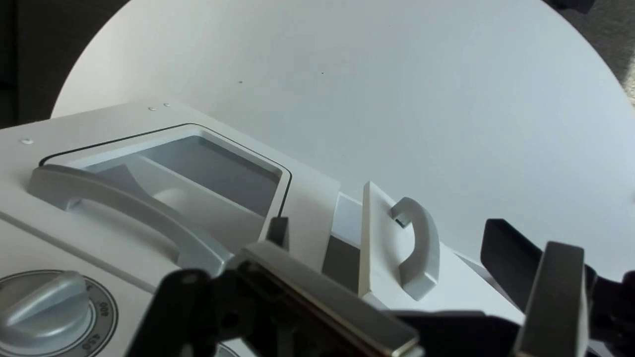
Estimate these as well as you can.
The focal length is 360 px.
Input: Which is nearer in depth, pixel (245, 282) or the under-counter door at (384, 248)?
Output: Pixel (245, 282), it seems.
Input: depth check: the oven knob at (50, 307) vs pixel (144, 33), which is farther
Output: The more distant is pixel (144, 33).
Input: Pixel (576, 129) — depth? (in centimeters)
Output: Looks like 46.6 centimeters.
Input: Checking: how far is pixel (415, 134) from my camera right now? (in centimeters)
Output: Its depth is about 48.3 centimeters.
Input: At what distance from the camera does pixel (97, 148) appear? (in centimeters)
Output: I'd say 28.1 centimeters.
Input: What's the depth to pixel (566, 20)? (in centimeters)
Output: 43.7 centimeters.
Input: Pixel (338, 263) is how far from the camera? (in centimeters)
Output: About 40.0 centimeters from the camera.
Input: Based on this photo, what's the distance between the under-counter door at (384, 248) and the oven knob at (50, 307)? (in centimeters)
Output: My estimate is 17.7 centimeters.
